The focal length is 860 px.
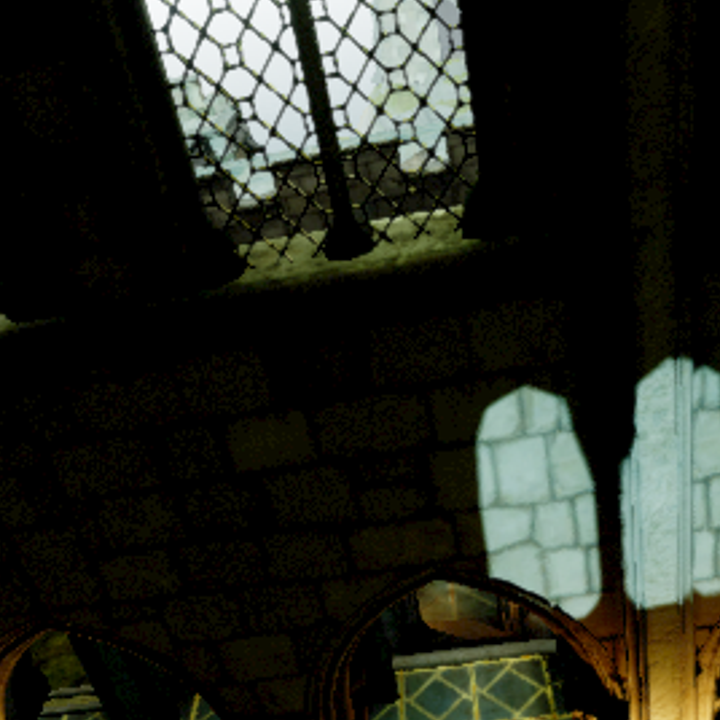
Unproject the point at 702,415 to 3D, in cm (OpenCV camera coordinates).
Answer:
(213, 36, 532)

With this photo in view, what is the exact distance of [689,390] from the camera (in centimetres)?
521

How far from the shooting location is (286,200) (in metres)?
18.6

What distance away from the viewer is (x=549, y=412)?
17.5ft

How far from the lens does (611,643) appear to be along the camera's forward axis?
20.4 feet

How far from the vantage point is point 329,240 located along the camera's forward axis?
513 cm

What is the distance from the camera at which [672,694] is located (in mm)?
6230

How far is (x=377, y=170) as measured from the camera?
1826 cm

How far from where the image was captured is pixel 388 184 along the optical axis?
1839cm

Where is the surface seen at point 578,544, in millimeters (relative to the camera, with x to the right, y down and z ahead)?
(1507, 1276, 5818)

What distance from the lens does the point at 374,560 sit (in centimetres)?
593

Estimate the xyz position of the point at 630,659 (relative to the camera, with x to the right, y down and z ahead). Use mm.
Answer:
(2011, 2237, 6244)
